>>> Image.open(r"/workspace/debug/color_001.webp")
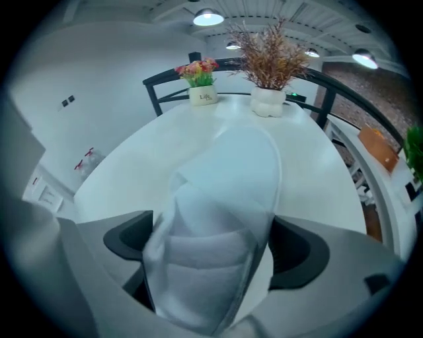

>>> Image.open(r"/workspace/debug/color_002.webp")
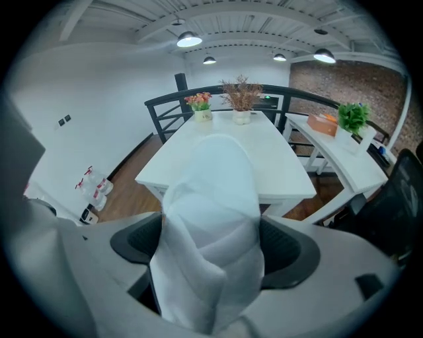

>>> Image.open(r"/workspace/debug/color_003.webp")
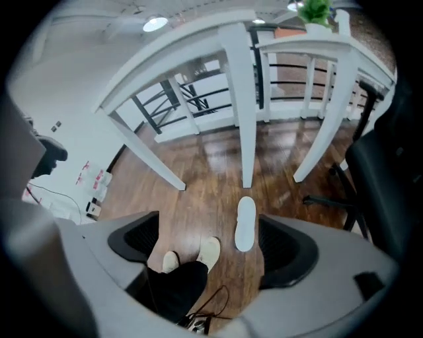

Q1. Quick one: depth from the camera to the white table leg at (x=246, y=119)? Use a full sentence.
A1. Along the camera's viewing axis, the white table leg at (x=246, y=119) is 286mm out.

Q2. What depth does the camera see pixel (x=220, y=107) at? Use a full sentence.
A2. Seen from the camera, pixel (x=220, y=107) lies at a depth of 1080mm.

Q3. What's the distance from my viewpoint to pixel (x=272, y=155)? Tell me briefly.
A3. The distance between the lens and pixel (x=272, y=155) is 762mm.

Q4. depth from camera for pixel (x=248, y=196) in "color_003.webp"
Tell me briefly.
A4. The camera is separated from pixel (x=248, y=196) in "color_003.webp" by 643mm.

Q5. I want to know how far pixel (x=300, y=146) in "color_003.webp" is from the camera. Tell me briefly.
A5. The range from the camera to pixel (x=300, y=146) in "color_003.webp" is 717mm.

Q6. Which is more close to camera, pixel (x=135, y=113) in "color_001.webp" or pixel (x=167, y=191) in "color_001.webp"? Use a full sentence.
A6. The nearer to the camera, of pixel (x=135, y=113) in "color_001.webp" and pixel (x=167, y=191) in "color_001.webp", is pixel (x=167, y=191) in "color_001.webp".

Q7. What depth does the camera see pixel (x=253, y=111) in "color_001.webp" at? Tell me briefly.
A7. Pixel (x=253, y=111) in "color_001.webp" sits 275mm from the camera.

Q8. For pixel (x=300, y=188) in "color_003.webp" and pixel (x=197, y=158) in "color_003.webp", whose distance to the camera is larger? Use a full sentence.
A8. Of pixel (x=300, y=188) in "color_003.webp" and pixel (x=197, y=158) in "color_003.webp", the one farther from the camera is pixel (x=197, y=158) in "color_003.webp".

